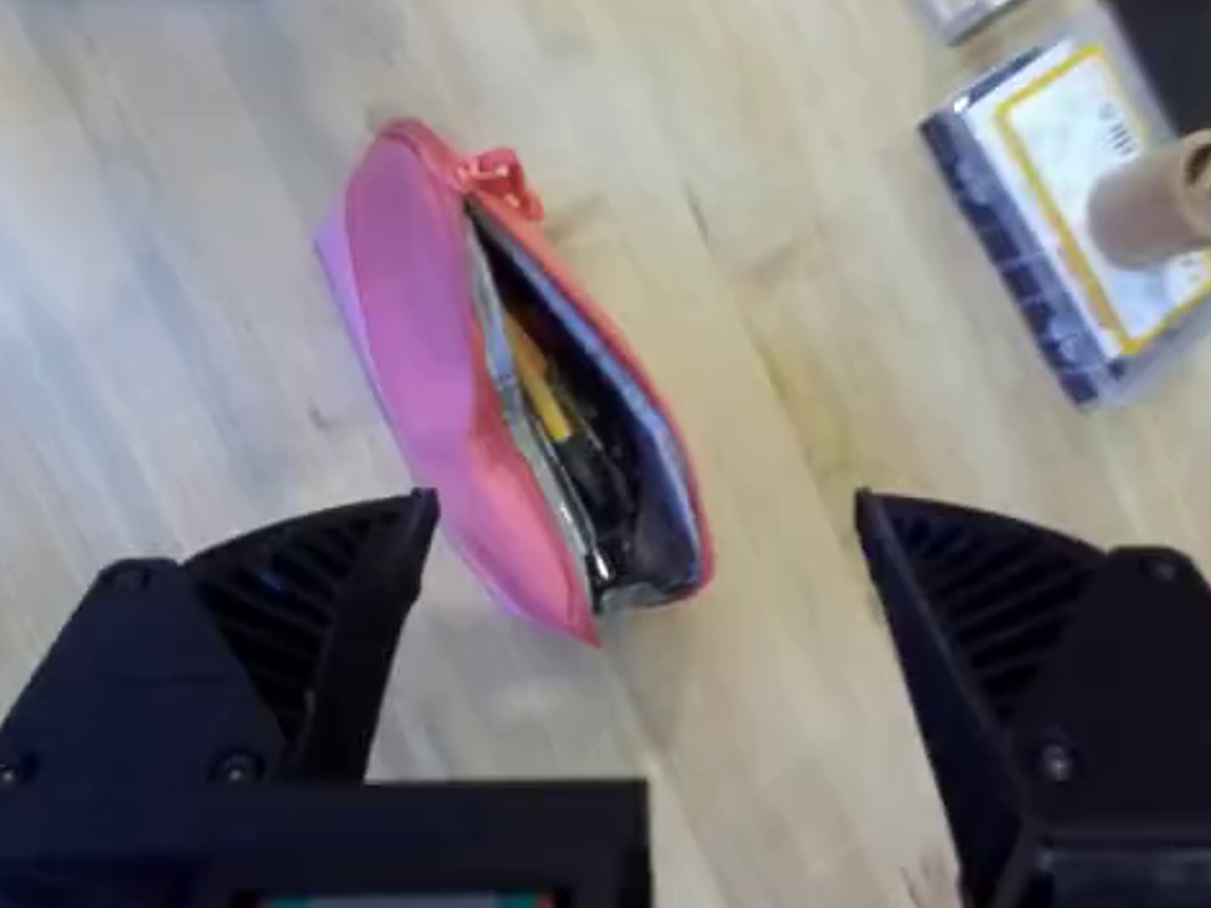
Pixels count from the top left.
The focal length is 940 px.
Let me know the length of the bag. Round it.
Roughly 0.23 meters
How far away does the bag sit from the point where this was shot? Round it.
Roughly 0.35 meters
